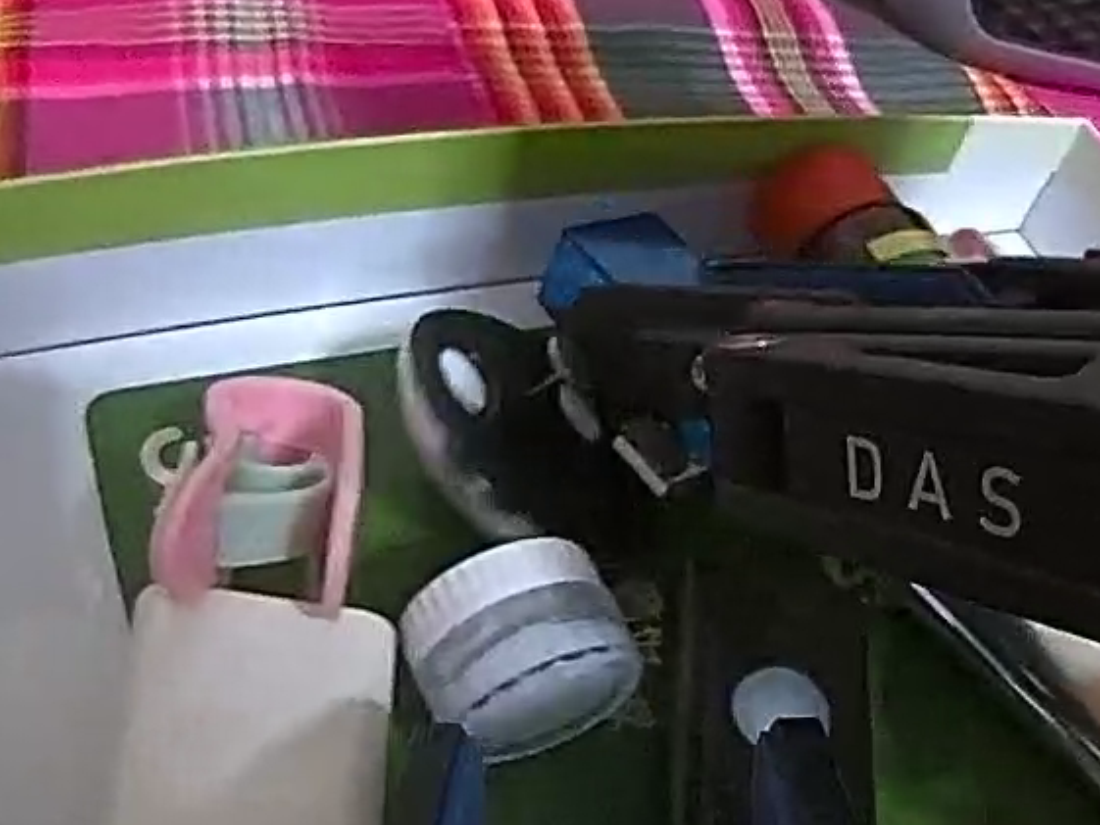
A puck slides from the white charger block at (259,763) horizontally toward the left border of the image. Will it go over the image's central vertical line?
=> no
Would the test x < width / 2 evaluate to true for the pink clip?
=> yes
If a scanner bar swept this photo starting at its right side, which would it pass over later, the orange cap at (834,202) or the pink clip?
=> the pink clip
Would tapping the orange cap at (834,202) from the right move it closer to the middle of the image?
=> yes
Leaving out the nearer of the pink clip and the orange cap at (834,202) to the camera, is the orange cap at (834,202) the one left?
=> yes
